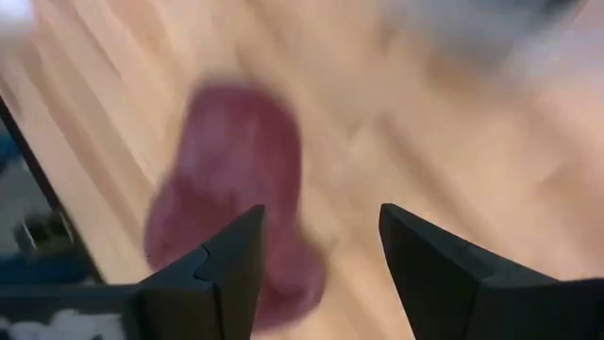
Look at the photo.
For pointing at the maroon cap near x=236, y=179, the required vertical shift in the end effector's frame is down.
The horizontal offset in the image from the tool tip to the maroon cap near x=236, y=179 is 7.9 centimetres to the left.
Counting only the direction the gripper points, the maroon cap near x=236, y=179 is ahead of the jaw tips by 20.3 centimetres.
